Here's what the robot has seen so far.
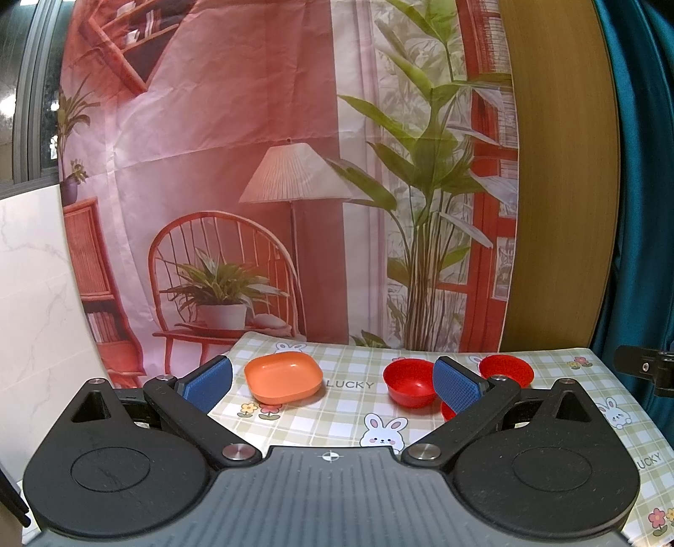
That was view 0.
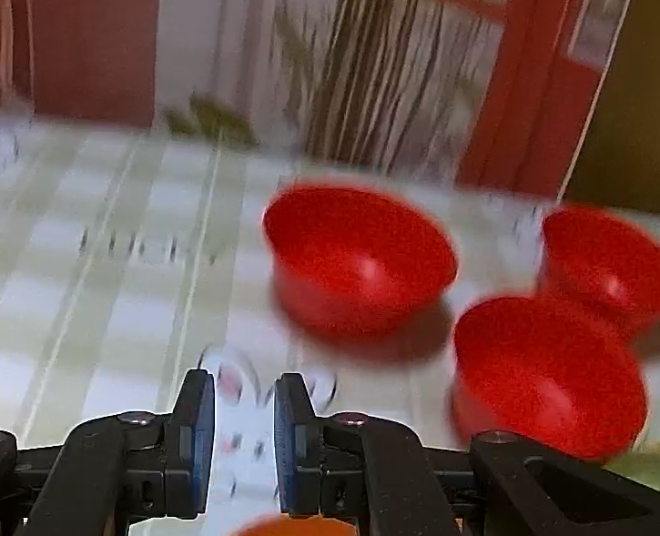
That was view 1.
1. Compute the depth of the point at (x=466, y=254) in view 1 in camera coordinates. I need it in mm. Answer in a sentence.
The z-distance from the camera to the point at (x=466, y=254) in view 1 is 499 millimetres.
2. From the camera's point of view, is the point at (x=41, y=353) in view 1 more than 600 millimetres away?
No.
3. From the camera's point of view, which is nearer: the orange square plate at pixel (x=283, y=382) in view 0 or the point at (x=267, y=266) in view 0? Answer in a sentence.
Of the orange square plate at pixel (x=283, y=382) in view 0 and the point at (x=267, y=266) in view 0, the camera is closer to the orange square plate at pixel (x=283, y=382) in view 0.
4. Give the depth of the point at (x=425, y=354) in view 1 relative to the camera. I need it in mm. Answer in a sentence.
The point at (x=425, y=354) in view 1 is at a depth of 405 millimetres.
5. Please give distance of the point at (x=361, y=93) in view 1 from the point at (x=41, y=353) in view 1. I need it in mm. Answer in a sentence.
From the point at (x=361, y=93) in view 1 to the point at (x=41, y=353) in view 1 it is 360 millimetres.
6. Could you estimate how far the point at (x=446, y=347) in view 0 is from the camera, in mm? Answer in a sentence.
Measured from the camera, the point at (x=446, y=347) in view 0 is 745 millimetres away.
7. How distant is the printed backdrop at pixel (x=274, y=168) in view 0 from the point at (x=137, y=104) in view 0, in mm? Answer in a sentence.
Measured point to point, the point at (x=137, y=104) in view 0 and the printed backdrop at pixel (x=274, y=168) in view 0 are 414 millimetres apart.
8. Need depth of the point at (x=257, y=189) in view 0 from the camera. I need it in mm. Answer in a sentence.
Relative to the camera, the point at (x=257, y=189) in view 0 sits at a depth of 643 millimetres.
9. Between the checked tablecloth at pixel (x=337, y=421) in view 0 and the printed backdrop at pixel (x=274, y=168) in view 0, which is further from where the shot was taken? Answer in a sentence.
Looking at the printed backdrop at pixel (x=274, y=168) in view 0 and the checked tablecloth at pixel (x=337, y=421) in view 0, the one further back is the printed backdrop.
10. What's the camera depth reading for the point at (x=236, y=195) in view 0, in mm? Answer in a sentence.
Seen from the camera, the point at (x=236, y=195) in view 0 lies at a depth of 651 millimetres.
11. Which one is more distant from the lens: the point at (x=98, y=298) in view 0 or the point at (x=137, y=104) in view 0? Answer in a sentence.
Depth comparison of the point at (x=98, y=298) in view 0 and the point at (x=137, y=104) in view 0: the farther is the point at (x=98, y=298) in view 0.
